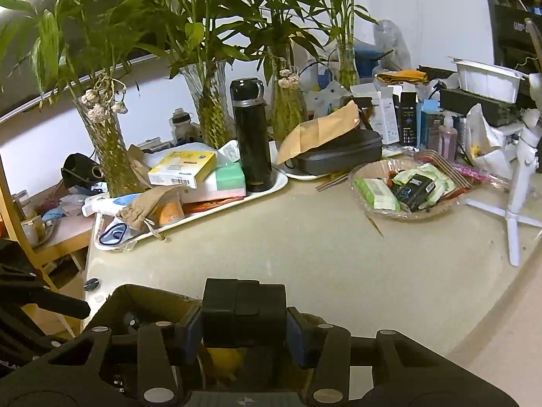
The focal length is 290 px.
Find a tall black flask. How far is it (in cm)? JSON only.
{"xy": [247, 92], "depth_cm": 49.1}
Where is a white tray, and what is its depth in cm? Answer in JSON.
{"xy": [281, 178], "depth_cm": 62.6}
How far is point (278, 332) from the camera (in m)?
0.123
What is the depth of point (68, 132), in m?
0.941
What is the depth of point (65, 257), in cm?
89.5
